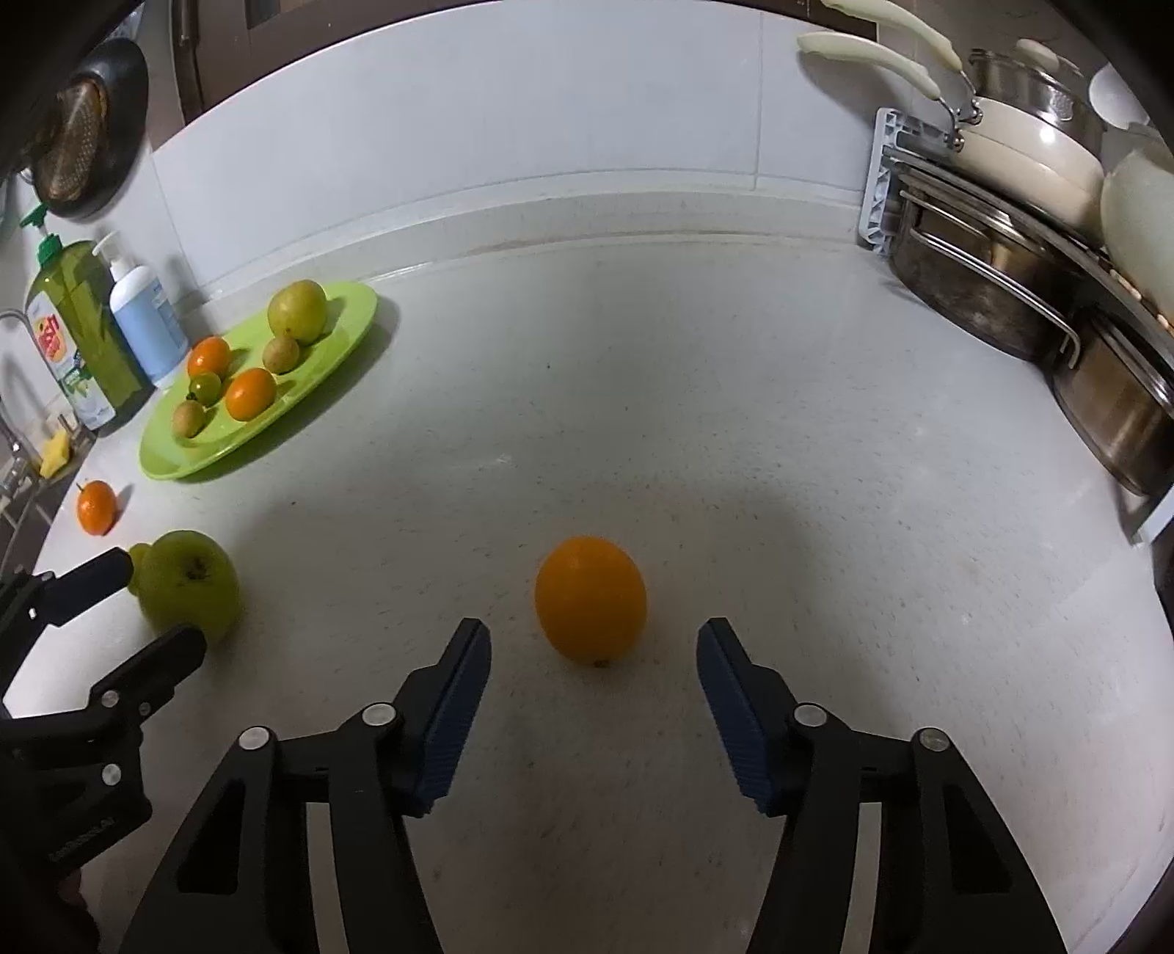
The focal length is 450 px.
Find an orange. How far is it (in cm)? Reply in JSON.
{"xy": [588, 588], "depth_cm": 12.0}
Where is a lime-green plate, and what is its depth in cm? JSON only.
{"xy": [352, 299], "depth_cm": 28.6}
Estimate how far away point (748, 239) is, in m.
0.355
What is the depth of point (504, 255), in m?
0.346
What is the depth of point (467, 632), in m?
0.103
